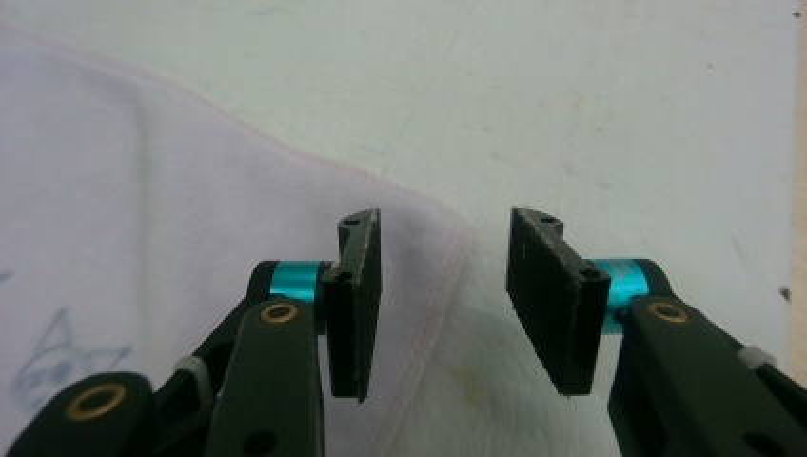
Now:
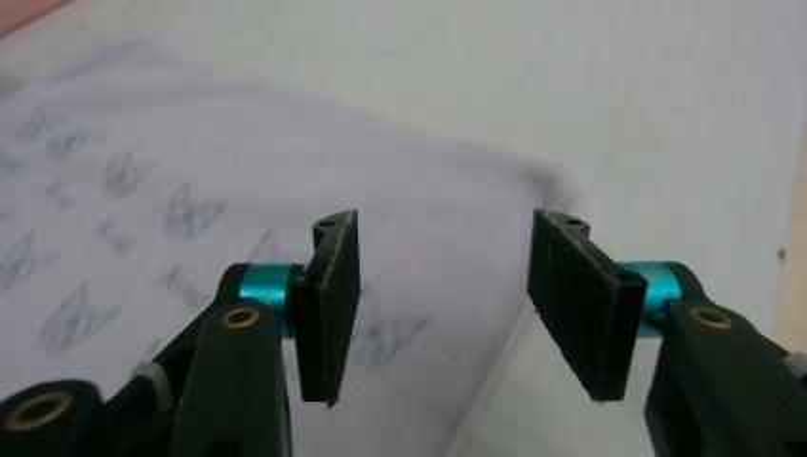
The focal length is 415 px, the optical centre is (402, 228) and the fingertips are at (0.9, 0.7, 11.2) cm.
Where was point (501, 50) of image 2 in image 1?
[425, 7]
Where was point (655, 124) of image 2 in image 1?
[621, 108]
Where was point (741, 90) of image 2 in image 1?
[720, 57]
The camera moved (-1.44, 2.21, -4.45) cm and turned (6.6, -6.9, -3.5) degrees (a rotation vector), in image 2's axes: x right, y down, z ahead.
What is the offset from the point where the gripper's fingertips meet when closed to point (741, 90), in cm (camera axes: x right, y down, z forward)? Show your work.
Match in image 1: (720, 57)
Lens distortion: small
Without the rotation = (720, 57) rotated by (-6.6, 6.9, 3.5) degrees = (802, 118)
Parallax in x = 802 − 741 = 61 px
Pixels from centre = 802 − 402 = 400 px
Depth = (focal length × move right − pixels from centre × move ahead) / parallax = (415 × (-1.44) − 400 × (-4.45)) / 61 = (-597.6 − (-1780)) / 61 = 1182.4 / 61 = 19.4 cm
Right of the camera ≈ 16.0 cm
Down from the camera ≈ -6.5 cm
From the fingertips = (right, down, depth) − fingertips = (16.0, -6.5, 19.4) − (0.9, 0.7, 11.2) = (15.1, -7.2, 8.2) cm
Between the fingers? no
